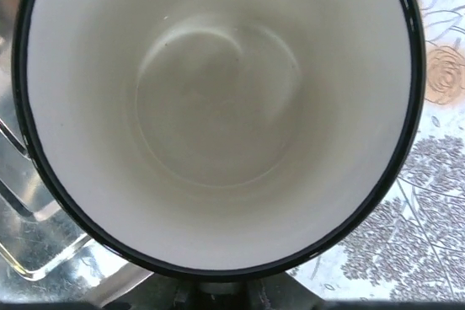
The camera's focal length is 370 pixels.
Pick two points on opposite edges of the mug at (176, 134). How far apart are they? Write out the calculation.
Actual size ≈ 8.4 cm
Edges: (24, 134), (414, 134)
Size in the image = 414 − 24 = 390 px
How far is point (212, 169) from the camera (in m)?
0.110
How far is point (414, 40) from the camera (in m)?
0.076
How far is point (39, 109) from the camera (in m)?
0.078
